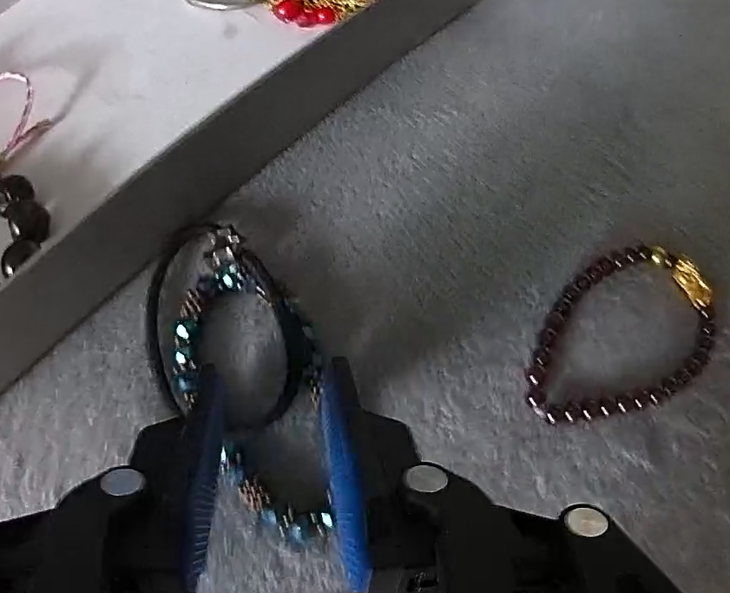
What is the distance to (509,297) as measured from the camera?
0.146 metres

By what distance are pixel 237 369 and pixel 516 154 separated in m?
0.111

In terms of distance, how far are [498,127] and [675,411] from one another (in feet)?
0.353

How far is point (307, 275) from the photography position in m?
0.145

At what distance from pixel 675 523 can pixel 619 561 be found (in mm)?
79

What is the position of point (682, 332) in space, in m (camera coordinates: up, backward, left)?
(-0.013, -0.143, -0.098)

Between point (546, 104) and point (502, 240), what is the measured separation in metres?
0.064

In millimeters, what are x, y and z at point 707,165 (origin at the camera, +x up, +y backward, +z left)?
(46, -173, -136)

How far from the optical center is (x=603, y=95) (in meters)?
0.184

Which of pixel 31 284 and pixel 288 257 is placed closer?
pixel 31 284

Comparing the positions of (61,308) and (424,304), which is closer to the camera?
(61,308)

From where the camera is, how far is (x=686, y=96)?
18.8 cm

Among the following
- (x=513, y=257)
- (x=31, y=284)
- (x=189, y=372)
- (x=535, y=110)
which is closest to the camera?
(x=31, y=284)

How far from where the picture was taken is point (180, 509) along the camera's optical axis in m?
0.075

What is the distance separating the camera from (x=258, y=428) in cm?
12.8

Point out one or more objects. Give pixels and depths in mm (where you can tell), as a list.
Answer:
- purple bead bracelet [623, 344]
- teal beaded bracelet [188, 334]
- bedspread [536, 128]: 174 mm

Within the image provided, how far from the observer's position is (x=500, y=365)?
13.8 centimetres

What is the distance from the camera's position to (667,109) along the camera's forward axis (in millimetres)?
184
